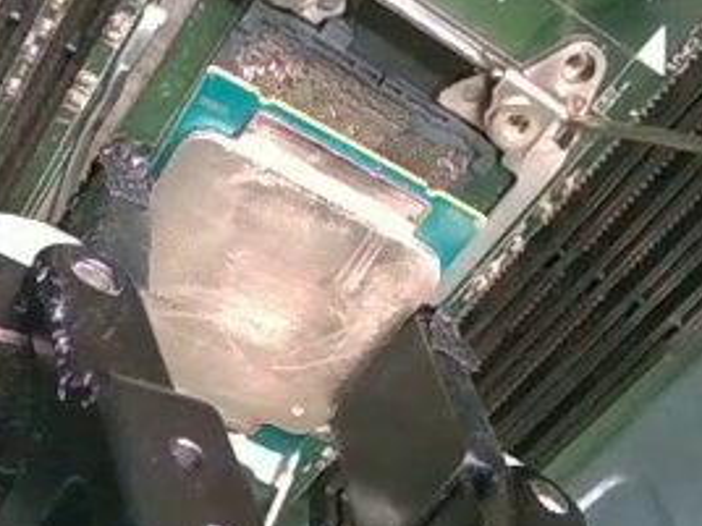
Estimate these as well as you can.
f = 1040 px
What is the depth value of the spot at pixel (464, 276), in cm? about 20.5 centimeters
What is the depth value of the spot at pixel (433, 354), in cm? about 14.4 centimeters
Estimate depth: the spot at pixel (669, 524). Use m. about 0.208 meters
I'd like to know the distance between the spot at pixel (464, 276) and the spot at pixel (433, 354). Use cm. about 6.3 centimeters
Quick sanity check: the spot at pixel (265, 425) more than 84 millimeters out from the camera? yes
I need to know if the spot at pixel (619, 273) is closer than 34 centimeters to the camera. yes
